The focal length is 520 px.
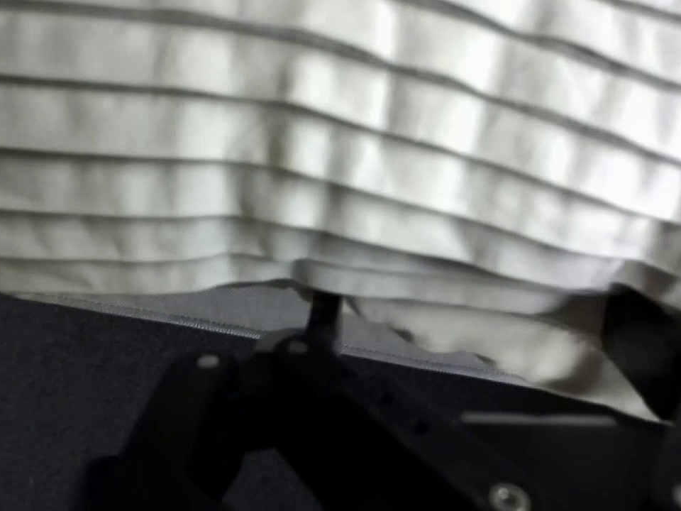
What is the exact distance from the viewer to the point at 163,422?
3.67 inches

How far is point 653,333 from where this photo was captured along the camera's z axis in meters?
0.13

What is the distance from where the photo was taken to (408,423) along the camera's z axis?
0.09m

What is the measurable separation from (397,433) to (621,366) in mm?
91

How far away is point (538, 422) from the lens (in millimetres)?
95

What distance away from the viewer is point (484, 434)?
92mm

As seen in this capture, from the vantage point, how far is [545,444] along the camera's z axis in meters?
0.09

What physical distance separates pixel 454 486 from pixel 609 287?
0.08 meters

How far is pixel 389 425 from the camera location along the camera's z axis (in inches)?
3.34

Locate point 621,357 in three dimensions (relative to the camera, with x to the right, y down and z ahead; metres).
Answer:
(0.078, 0.028, 0.141)

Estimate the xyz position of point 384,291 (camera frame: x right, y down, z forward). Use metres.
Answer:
(0.011, 0.009, 0.133)

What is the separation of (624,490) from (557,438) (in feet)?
0.04

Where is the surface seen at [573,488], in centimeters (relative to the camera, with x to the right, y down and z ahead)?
(3.6, 3.6, 7.9)

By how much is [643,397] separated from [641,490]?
64mm

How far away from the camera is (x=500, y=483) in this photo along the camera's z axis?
2.74 inches

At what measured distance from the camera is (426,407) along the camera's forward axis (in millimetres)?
90

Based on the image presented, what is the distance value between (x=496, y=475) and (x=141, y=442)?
0.189ft
